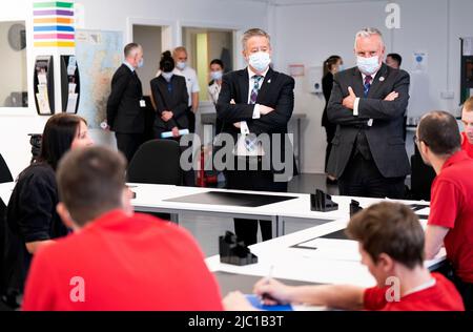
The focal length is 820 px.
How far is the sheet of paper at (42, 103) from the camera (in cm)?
867.2
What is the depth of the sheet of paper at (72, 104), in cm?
885.2
